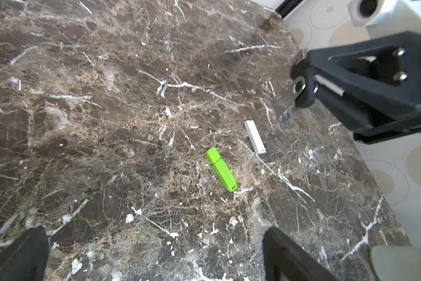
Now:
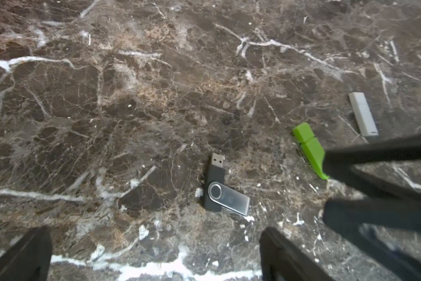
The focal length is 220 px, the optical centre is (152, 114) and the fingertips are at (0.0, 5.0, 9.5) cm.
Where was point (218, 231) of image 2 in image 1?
[147, 251]
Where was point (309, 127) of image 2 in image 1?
[216, 150]
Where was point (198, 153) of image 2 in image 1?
[127, 182]
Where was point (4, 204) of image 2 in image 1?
out of view
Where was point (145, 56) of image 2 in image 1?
[76, 99]
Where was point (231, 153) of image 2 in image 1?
[156, 179]
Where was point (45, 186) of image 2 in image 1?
out of view
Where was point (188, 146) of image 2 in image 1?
[118, 176]
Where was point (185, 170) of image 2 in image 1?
[116, 200]
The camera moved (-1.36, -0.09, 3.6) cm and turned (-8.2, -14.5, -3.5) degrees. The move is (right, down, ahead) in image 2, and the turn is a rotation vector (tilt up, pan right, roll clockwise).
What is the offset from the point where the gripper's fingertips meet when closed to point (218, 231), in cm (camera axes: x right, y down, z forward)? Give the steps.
In image 1: (147, 251)
Lens distortion: small
Corrected for the turn = (147, 251) rotated by (8.2, 14.5, 3.5) degrees = (195, 214)
Parallax in x = 195 - 218 = -23 px
Pixels from centre = 195 - 152 = 43 px
Depth = (focal length * move right - pixels from centre * move ahead) / parallax = (220 * (-1.36) - 43 * 3.6) / (-23) = (-299.2 - 154.8) / (-23) = -454 / (-23) = 19.7 cm
Right of the camera ~ 5.9 cm
Down from the camera ~ 9.8 cm
Offset = (right, down, depth) - fingertips = (5.9, 9.8, 19.7) - (0.0, 5.0, 9.5) = (5.9, 4.8, 10.2) cm
Is that point where the fingertips would close? no
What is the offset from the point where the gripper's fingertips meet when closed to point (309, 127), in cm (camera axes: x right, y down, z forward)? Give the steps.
In image 1: (216, 150)
Lens distortion: small
Corrected for the turn = (216, 150) rotated by (8.2, 14.5, 3.5) degrees = (279, 126)
Parallax in x = 279 - 309 = -30 px
Pixels from centre = 279 - 152 = 127 px
Depth = (focal length * move right - pixels from centre * move ahead) / parallax = (220 * (-1.36) - 127 * 3.6) / (-30) = (-299.2 - 457.2) / (-30) = -756.4 / (-30) = 25.2 cm
Right of the camera ~ 18.0 cm
Down from the camera ~ 1.3 cm
Offset = (right, down, depth) - fingertips = (18.0, 1.3, 25.2) - (0.0, 5.0, 9.5) = (18.0, -3.7, 15.7) cm
Is that point where the fingertips would close? no
